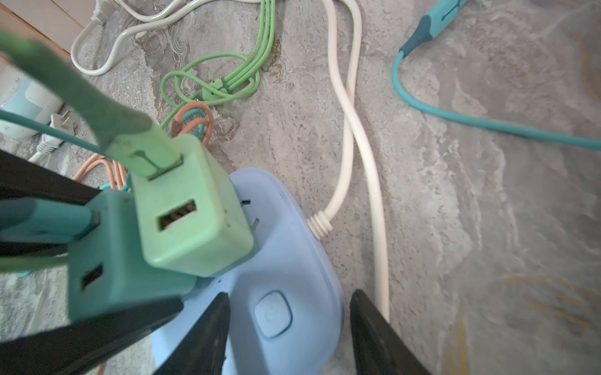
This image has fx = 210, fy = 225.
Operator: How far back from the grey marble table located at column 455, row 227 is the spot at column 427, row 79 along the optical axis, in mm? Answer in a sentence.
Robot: The spot at column 427, row 79 is farther from the camera than the grey marble table located at column 455, row 227 by 26 millimeters.
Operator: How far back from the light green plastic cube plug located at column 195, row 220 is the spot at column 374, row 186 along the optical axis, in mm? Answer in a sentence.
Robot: The spot at column 374, row 186 is farther from the camera than the light green plastic cube plug located at column 195, row 220 by 57 millimeters.
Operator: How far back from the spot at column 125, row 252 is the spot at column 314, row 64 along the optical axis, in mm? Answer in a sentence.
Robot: The spot at column 314, row 64 is farther from the camera than the spot at column 125, row 252 by 93 millimeters.
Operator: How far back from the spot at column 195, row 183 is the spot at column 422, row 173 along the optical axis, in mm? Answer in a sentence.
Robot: The spot at column 422, row 173 is farther from the camera than the spot at column 195, row 183 by 51 millimeters.
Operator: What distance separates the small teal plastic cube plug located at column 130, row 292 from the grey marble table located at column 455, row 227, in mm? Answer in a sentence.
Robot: The 3D distance between the small teal plastic cube plug located at column 130, row 292 and the grey marble table located at column 455, row 227 comes to 140 millimeters.
